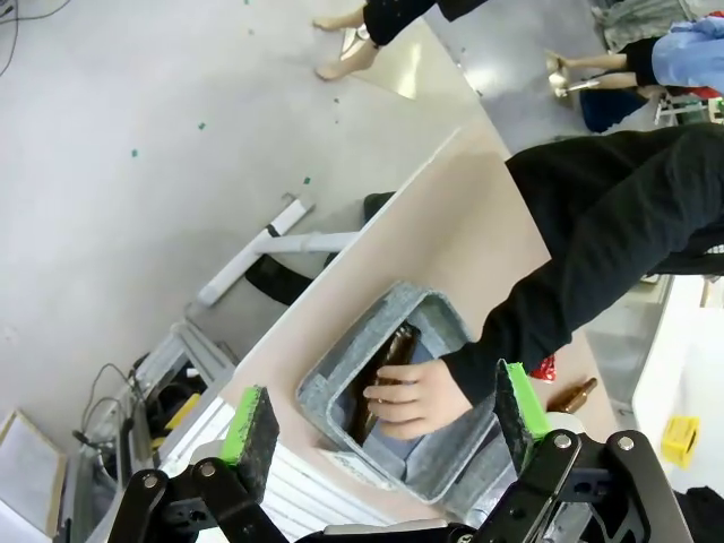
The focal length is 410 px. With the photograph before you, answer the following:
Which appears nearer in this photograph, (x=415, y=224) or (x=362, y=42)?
(x=415, y=224)

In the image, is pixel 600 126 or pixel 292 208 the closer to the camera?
pixel 292 208

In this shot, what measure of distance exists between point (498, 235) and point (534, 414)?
644mm

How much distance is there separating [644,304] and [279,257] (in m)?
2.14

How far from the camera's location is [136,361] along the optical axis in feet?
3.77

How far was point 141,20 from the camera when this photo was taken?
106.9cm

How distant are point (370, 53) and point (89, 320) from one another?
130.2 centimetres

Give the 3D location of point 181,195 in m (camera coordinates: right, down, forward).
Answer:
(-0.577, -0.263, 1.212)

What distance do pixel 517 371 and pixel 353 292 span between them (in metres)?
0.43

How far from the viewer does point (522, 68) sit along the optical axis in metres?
2.10

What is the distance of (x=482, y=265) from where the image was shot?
0.69 meters

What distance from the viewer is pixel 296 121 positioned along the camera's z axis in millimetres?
1411

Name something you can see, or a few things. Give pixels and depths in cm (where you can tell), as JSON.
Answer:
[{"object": "Bottle basket", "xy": [339, 379], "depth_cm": 47.9}, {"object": "brown bottle", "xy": [385, 362]}]

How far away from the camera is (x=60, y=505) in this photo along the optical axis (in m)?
0.81

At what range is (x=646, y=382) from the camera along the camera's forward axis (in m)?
1.29

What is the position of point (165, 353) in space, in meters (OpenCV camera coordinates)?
(-0.575, 0.223, 1.097)

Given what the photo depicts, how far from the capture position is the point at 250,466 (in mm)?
106

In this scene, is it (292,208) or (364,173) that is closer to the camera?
(292,208)
